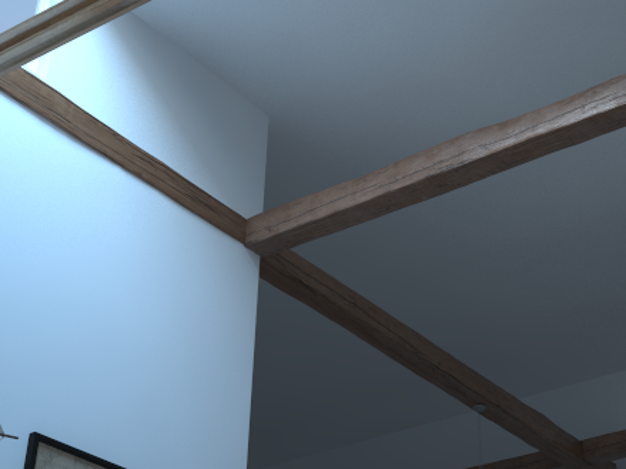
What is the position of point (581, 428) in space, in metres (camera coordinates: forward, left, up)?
(8.20, -1.75, -1.27)

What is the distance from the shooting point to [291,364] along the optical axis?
8.20m

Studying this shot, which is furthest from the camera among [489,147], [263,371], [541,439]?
[263,371]

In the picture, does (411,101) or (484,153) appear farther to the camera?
(411,101)

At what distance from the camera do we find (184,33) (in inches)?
213

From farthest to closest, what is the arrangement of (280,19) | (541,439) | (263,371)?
(263,371) → (541,439) → (280,19)

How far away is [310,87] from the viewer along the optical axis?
5.70 meters

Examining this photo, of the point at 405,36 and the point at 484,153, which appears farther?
the point at 405,36

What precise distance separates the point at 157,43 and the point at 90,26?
168cm

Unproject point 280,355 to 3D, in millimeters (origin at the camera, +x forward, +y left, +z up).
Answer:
(8094, 201, -765)

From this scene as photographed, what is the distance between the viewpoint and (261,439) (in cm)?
931

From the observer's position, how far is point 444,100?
18.8 feet

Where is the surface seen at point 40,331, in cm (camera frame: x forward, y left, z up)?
(438, 91, -32)

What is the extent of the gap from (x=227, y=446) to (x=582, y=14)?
228 cm

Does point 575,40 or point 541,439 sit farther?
point 541,439

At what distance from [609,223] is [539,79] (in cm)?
133

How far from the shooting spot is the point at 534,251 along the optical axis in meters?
6.89

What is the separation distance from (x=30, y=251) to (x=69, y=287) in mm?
194

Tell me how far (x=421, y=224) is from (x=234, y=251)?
159 cm

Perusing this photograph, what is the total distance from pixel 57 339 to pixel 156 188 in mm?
883

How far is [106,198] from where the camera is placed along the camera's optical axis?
4832mm

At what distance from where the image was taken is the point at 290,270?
5.65m

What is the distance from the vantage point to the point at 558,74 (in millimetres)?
5544
